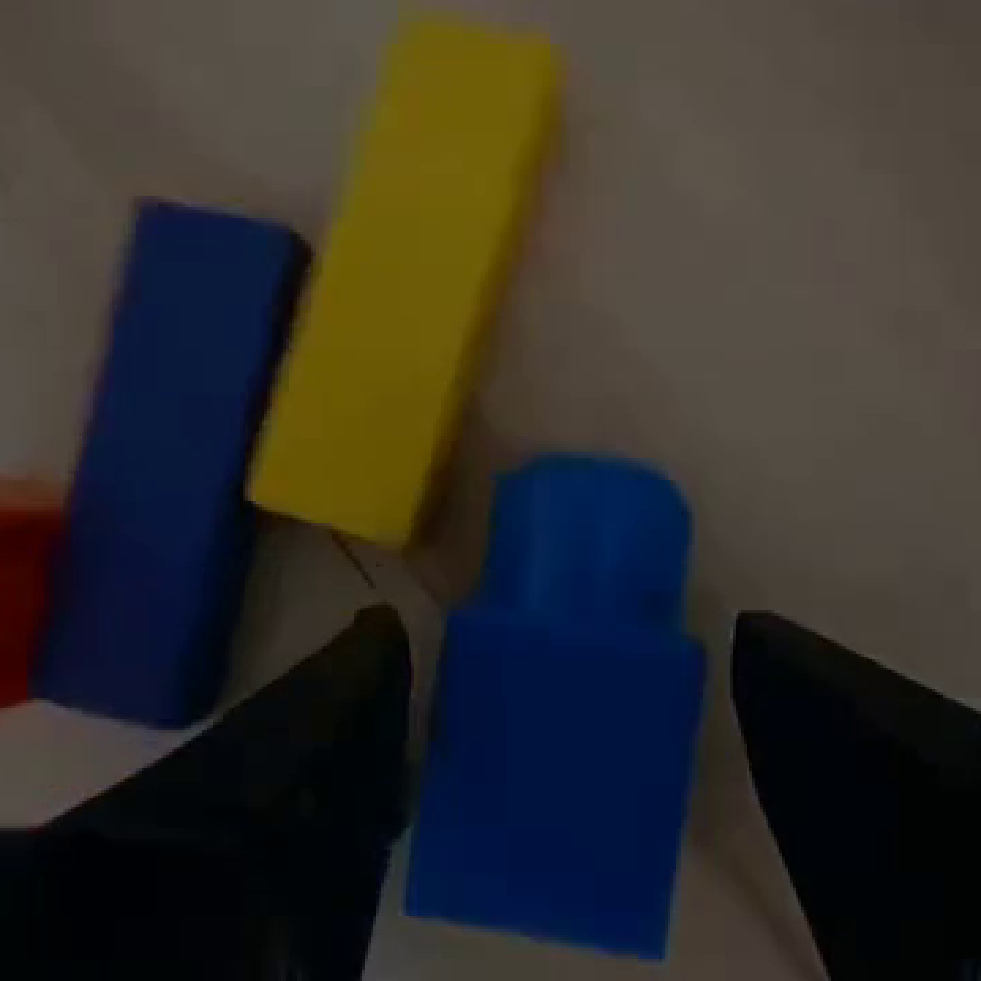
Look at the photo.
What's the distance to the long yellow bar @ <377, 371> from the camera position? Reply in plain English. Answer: The range from the camera to the long yellow bar @ <377, 371> is 12.3 cm.
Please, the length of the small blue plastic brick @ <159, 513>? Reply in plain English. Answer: The maximum extent of the small blue plastic brick @ <159, 513> is roughly 7.4 cm.
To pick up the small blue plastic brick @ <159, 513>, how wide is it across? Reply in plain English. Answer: Width-wise, the small blue plastic brick @ <159, 513> comes in at 2.4 cm.
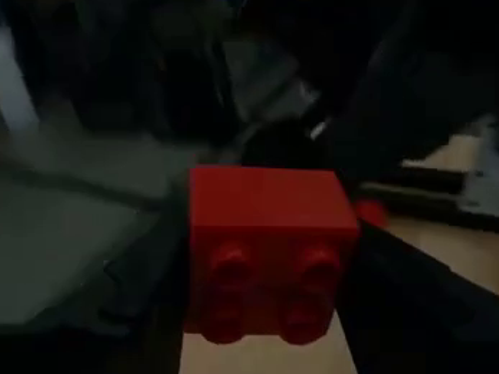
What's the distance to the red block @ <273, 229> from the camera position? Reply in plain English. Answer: The range from the camera to the red block @ <273, 229> is 8.5 cm.
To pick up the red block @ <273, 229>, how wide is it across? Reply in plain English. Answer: Width-wise, the red block @ <273, 229> comes in at 3.0 cm.
